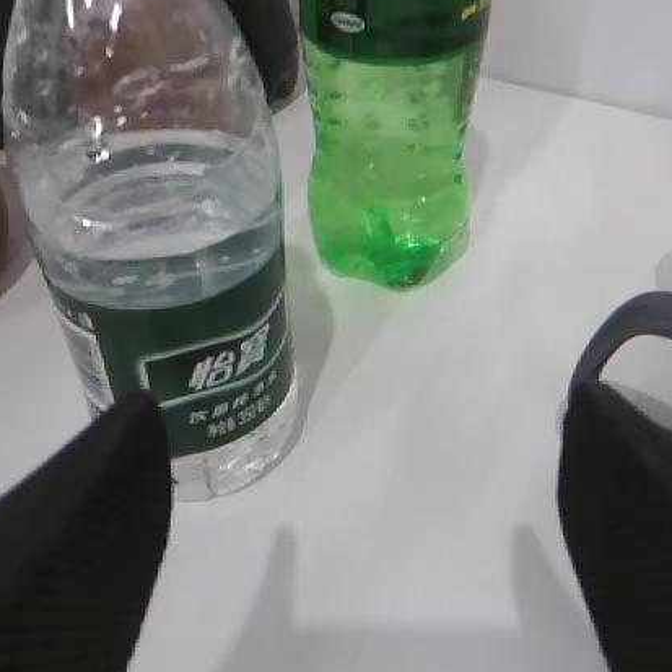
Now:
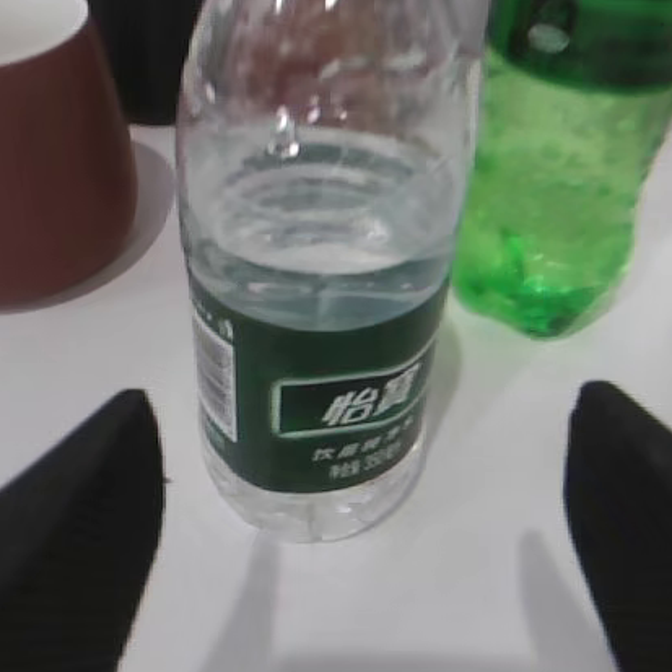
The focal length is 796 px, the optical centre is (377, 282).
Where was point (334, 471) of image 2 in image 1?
[212, 430]
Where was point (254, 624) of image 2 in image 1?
[167, 576]
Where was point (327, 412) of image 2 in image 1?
[192, 378]
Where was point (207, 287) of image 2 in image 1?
[61, 287]
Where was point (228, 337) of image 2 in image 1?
[89, 328]
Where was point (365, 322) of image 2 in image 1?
[206, 294]
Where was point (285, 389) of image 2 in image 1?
[149, 365]
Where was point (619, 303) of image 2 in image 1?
[469, 246]
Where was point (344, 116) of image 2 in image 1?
[146, 119]
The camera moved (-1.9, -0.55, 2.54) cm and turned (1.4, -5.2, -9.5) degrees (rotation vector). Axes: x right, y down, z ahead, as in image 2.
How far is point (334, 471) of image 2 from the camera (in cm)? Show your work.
In image 1: (212, 430)
Lens distortion: small
Without the rotation = (212, 430) rotated by (-1.4, 5.2, 9.5) degrees = (262, 425)
Disparity in x = 262 - 334 = -72 px
Pixels from centre = 262 - 377 = -115 px
Depth = (focal length * move right - pixels from centre * move ahead) / disparity = (796 * (-1.9) - (-115) * 2.54) / (-72) = (-1512.4 - (-292.1)) / (-72) = -1220.3 / (-72) = 16.9 cm
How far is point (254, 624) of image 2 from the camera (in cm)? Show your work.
In image 1: (167, 576)
Lens distortion: small
Without the rotation = (167, 576) rotated by (-1.4, 5.2, 9.5) degrees = (195, 559)
Disparity in y = 559 - 624 = -65 px
Pixels from centre = 559 - 282 = 277 px
Depth = (focal length * move down - pixels from centre * move ahead) / disparity = (796 * (-0.55) - 277 * 2.54) / (-65) = (-437.8 - 703.58) / (-65) = -1141.38 / (-65) = 17.6 cm
